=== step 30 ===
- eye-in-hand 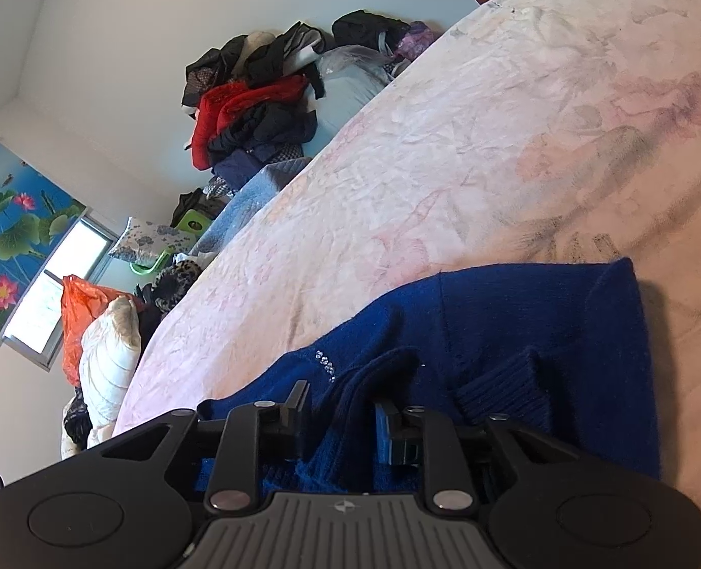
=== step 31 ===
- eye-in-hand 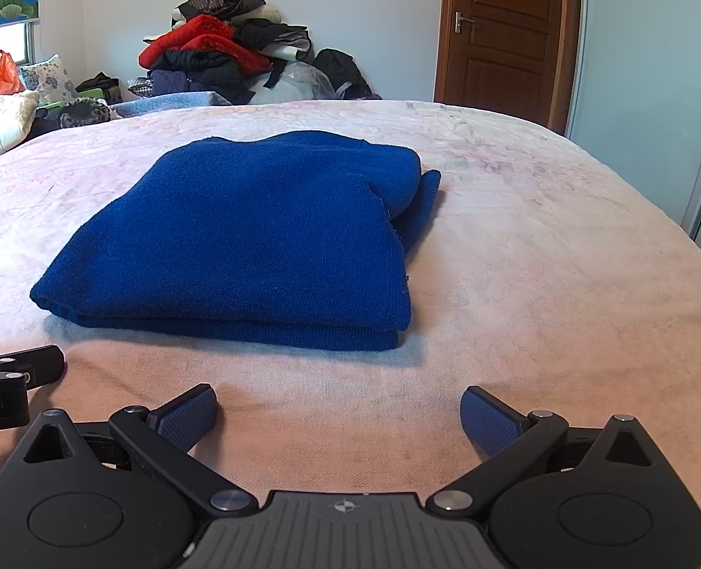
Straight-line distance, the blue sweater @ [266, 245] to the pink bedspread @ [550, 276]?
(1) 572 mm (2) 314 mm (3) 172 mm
3

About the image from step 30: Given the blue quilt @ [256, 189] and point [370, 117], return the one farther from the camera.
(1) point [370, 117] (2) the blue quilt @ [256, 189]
2

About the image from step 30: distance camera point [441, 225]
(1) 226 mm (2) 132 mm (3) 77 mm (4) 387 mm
1

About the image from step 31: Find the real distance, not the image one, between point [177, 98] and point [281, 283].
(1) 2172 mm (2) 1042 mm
2

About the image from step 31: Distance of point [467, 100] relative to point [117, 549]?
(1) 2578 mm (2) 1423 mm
1

